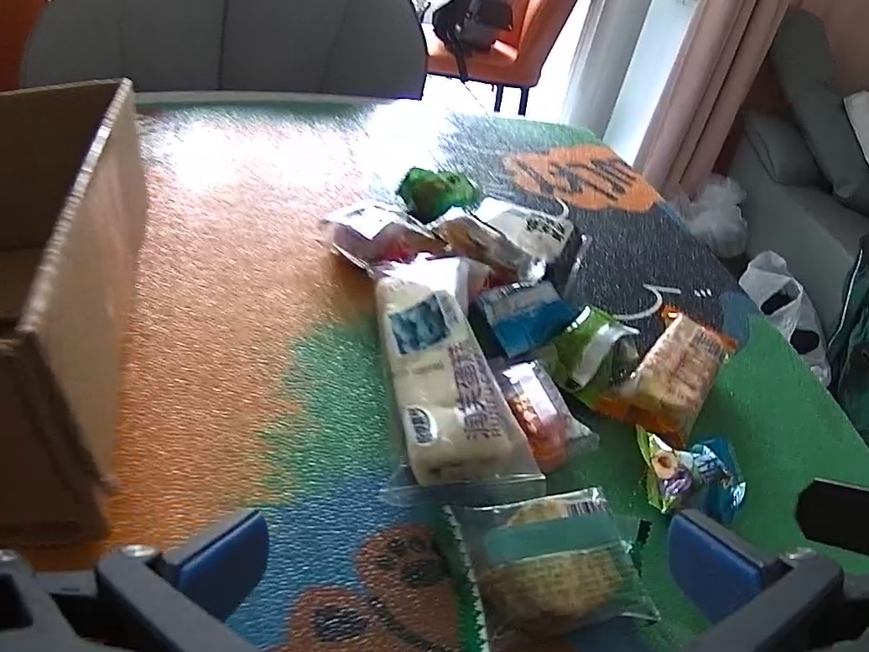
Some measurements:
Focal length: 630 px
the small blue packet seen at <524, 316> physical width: 4.0 centimeters
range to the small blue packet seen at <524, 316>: 31.0 centimeters
